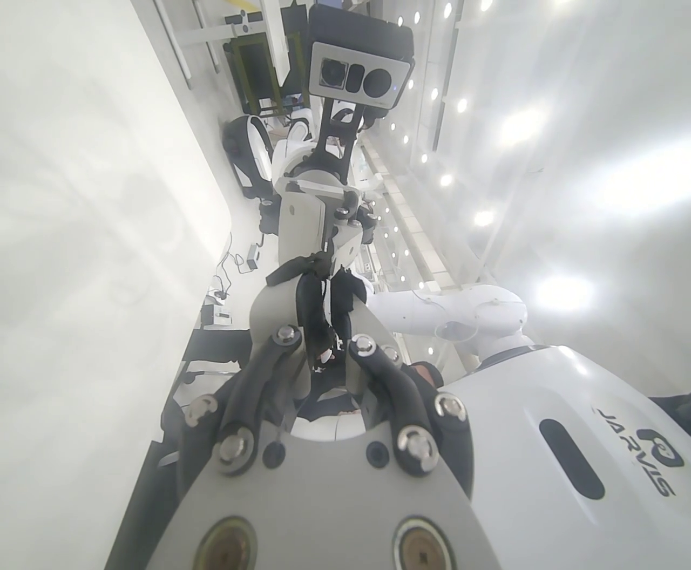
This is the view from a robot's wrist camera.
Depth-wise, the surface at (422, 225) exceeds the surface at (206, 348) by 459.4 cm.
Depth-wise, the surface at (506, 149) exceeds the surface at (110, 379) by 334.0 cm.
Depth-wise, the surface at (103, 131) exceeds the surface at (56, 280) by 6.7 cm.
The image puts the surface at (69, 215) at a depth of 23.9 cm.
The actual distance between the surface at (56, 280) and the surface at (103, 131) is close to 19.2 cm.
